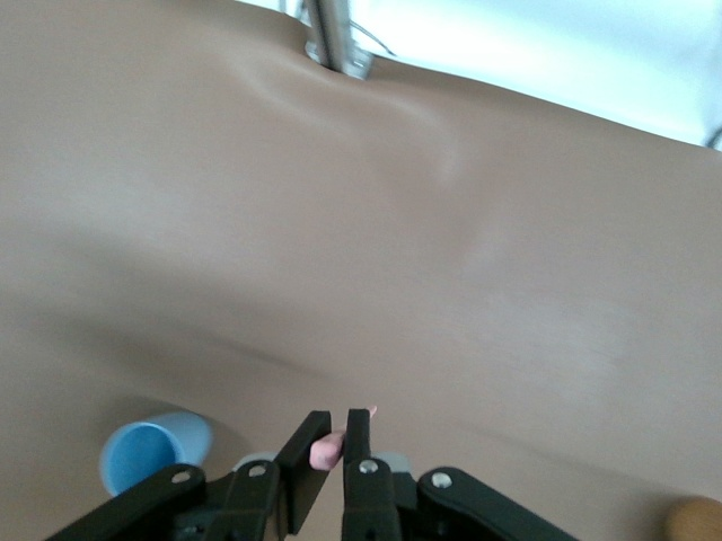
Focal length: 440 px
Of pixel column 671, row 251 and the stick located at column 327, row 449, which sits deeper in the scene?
pixel column 671, row 251
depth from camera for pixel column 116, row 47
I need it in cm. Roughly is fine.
57 cm
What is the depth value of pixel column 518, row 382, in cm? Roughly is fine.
51 cm
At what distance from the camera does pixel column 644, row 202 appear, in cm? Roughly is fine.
52 cm
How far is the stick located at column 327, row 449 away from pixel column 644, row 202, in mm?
535 mm
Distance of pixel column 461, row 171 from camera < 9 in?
nope
